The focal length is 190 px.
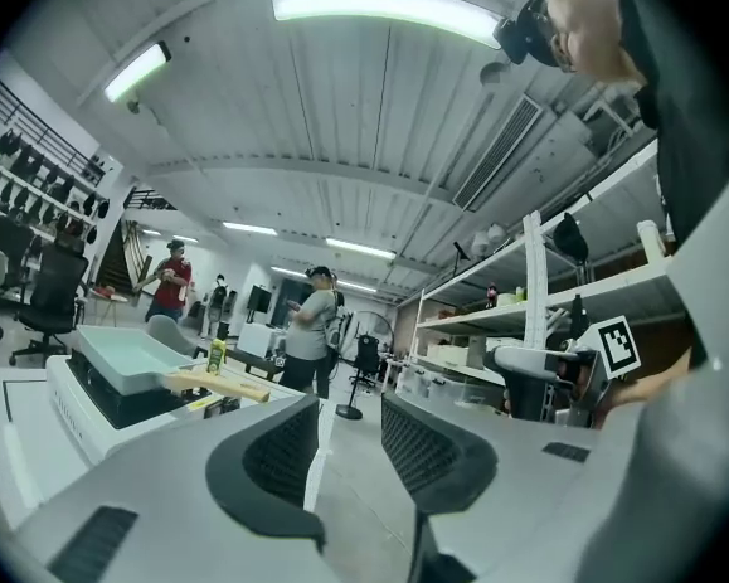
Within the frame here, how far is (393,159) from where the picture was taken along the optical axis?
1842 mm

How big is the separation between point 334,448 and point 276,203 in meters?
3.68

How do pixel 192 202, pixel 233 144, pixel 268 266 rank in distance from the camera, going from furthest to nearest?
pixel 268 266, pixel 192 202, pixel 233 144

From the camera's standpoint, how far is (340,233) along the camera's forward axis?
12.084 feet

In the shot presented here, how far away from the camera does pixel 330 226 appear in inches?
136.40

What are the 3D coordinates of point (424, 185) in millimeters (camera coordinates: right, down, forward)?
(717, -1242, 2031)

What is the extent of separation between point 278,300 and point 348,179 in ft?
11.89

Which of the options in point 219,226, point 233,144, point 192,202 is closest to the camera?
point 233,144

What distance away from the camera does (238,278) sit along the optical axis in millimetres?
4244

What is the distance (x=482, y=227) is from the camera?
2.43m

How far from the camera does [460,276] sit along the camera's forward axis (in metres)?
1.85

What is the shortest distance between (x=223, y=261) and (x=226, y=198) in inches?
79.98

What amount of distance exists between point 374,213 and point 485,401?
275.5 cm

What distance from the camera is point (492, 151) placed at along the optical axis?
1.21m

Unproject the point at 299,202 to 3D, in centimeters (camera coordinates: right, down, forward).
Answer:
(-107.4, -150.1, 289.0)

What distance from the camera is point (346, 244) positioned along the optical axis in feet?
10.56

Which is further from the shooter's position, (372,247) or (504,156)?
(372,247)

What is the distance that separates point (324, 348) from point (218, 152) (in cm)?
303.1

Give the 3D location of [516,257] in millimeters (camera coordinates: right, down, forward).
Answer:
(1121, -254, 1190)

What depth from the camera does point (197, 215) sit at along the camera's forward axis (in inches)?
131.09

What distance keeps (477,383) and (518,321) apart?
0.64 meters

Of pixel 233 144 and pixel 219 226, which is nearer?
pixel 233 144
